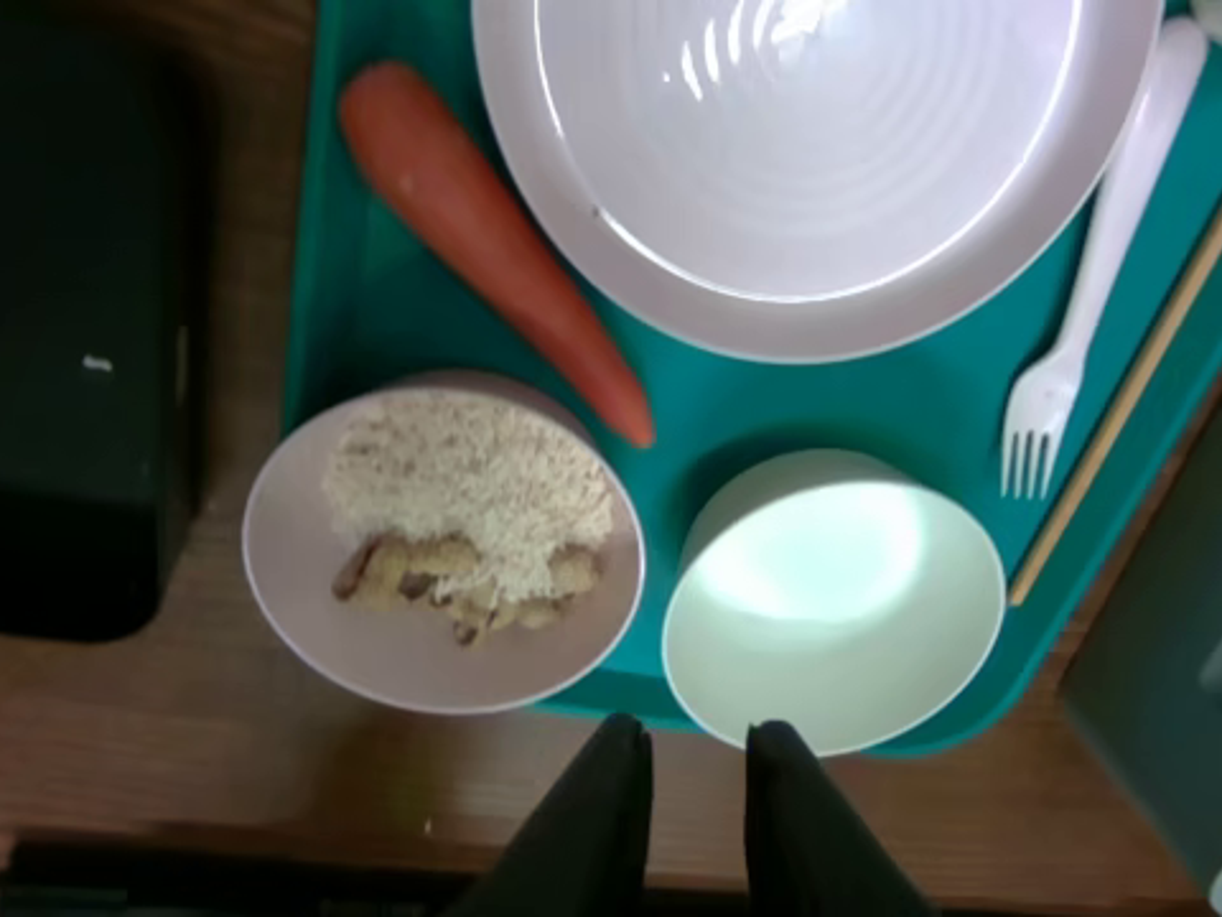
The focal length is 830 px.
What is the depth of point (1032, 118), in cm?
25.1
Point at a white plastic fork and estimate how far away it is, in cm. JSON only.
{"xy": [1050, 380], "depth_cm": 29.3}
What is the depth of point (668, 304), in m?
0.256
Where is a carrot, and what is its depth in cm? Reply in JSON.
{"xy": [428, 174], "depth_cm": 21.7}
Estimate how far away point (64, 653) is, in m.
0.312
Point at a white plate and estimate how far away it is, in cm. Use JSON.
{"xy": [808, 164], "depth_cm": 25.2}
